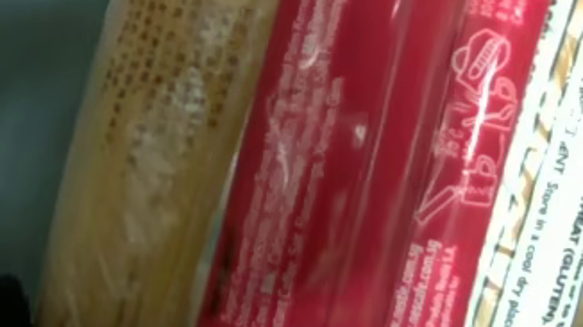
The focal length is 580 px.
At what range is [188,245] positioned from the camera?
0.073 metres

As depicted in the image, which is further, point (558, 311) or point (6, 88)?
point (6, 88)

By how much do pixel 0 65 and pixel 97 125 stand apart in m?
0.036

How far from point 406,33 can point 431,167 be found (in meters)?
0.015

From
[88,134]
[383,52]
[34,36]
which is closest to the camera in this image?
[383,52]

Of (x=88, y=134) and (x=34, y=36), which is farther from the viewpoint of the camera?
(x=34, y=36)

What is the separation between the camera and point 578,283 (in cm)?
7.2

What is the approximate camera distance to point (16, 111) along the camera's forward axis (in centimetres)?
10.8

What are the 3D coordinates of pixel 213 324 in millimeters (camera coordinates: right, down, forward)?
(-9, 19, 71)

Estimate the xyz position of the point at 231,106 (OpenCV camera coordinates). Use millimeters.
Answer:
(-7, -7, 72)

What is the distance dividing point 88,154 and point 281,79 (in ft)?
0.112

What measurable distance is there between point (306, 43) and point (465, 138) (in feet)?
0.068

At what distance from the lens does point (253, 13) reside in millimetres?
72

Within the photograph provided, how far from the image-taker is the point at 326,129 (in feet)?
0.214

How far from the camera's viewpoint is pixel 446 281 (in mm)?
67

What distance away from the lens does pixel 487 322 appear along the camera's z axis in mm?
69

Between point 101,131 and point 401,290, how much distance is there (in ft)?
0.152

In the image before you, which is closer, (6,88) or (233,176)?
(233,176)

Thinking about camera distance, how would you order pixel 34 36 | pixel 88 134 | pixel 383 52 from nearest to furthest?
pixel 383 52 < pixel 88 134 < pixel 34 36

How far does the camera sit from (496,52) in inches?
2.46

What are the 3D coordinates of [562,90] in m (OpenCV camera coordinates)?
(0.032, -0.009, 0.066)

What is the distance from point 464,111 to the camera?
0.209 ft
